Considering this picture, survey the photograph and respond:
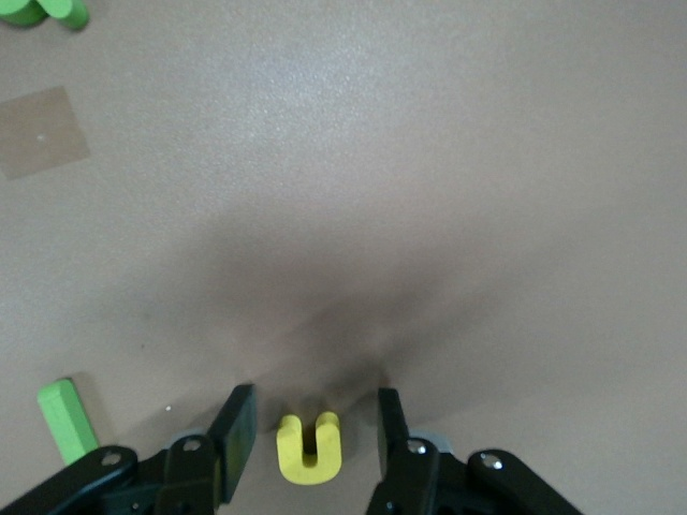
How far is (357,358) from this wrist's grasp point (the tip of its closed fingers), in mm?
30

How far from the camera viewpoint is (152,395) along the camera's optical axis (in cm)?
15.2

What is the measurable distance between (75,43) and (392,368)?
0.154m

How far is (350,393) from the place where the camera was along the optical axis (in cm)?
15.5

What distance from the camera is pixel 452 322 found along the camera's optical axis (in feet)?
0.499

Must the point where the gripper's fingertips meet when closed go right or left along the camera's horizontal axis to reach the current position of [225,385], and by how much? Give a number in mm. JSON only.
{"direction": "left", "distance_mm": 33}

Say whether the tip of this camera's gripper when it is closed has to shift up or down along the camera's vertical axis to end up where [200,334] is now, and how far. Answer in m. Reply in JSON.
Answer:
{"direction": "up", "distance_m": 0.033}

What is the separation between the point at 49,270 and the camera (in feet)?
0.472

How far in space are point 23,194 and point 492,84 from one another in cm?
16.4

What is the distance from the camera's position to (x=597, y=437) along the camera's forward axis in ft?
0.529

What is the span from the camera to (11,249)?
14.2 cm

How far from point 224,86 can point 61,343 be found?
0.355 ft

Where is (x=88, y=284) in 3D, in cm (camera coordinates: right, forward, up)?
(-9.1, 14.5, -0.9)

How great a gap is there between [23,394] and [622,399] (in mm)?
225

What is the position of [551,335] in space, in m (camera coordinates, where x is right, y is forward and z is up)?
(0.077, 0.154, -0.028)

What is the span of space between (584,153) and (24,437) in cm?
22.8

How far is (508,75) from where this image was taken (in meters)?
0.140

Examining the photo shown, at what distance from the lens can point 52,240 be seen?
14.3 centimetres

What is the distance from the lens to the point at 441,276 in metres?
0.149

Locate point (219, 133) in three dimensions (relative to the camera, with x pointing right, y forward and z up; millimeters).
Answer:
(-43, 139, 42)

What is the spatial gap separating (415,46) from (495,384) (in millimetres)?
124

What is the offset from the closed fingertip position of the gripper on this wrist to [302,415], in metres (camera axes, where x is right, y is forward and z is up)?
(-0.006, -0.008, 0.001)
